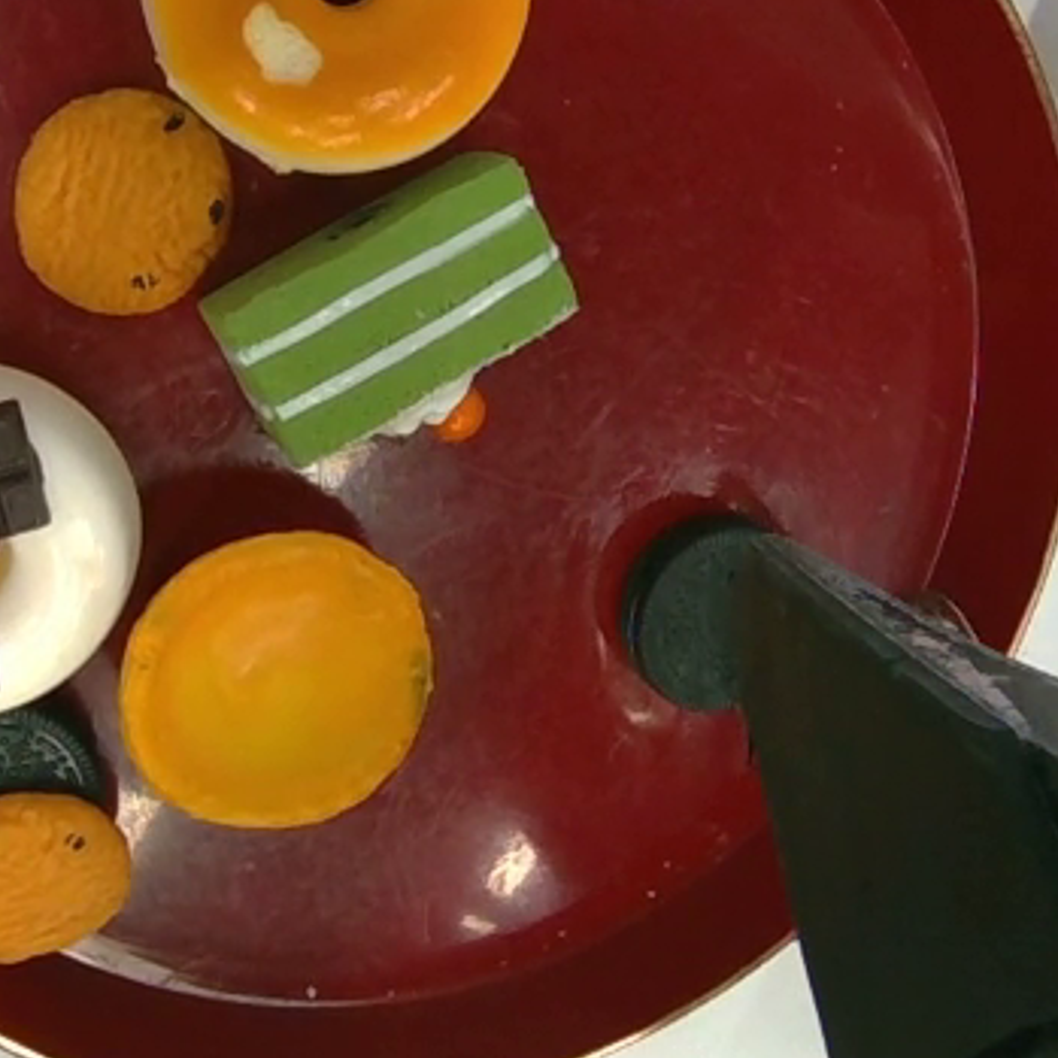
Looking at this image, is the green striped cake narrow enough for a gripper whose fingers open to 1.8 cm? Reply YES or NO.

NO

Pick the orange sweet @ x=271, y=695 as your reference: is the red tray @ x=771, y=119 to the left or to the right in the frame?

right

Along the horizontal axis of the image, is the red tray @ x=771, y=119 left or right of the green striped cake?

right

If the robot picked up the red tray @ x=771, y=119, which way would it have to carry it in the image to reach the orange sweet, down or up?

down

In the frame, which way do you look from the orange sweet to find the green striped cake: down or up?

up

